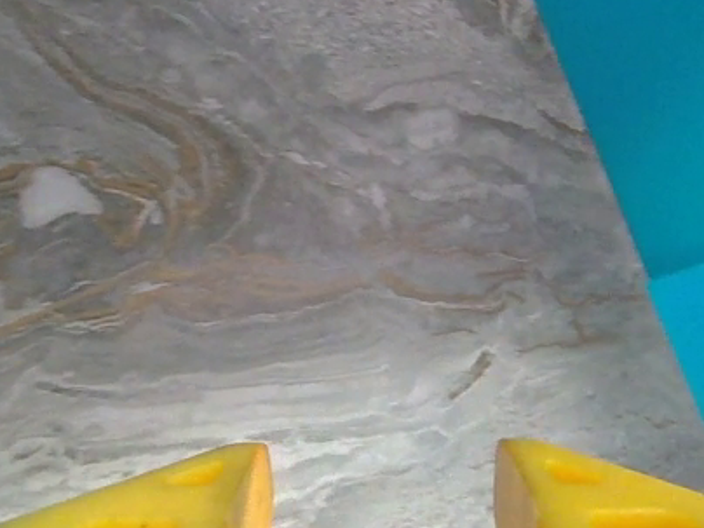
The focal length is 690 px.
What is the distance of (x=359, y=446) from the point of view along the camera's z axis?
0.739 feet

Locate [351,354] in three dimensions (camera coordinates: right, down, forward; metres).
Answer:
(0.000, 0.030, 0.230)

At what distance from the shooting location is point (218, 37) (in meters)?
0.23

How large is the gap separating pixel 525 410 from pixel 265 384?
98 mm

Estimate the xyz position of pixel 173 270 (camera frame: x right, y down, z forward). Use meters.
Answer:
(-0.055, 0.002, 0.212)

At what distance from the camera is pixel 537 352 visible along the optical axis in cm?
25.8

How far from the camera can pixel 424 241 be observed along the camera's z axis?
0.811 feet

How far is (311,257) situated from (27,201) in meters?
0.09

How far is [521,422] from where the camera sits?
0.819 feet

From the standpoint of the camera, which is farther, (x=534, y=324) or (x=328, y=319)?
(x=534, y=324)

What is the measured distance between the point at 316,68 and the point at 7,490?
0.16m

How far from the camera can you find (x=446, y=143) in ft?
0.85

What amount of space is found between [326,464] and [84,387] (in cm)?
7.7

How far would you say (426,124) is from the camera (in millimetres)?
256

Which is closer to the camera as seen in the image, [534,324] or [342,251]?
[342,251]

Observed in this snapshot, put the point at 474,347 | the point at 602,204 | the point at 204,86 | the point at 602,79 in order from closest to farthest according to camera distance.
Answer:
the point at 602,79 < the point at 204,86 < the point at 474,347 < the point at 602,204

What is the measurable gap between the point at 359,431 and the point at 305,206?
7.6cm

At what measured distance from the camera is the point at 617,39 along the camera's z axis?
19.6cm

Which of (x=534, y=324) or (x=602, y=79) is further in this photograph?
(x=534, y=324)

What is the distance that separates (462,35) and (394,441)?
15.9 cm

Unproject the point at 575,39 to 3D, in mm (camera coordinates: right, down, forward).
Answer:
(69, -69, 203)

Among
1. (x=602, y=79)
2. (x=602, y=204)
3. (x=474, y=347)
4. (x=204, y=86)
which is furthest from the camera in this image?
(x=602, y=204)

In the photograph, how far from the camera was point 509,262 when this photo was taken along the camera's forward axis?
260 mm
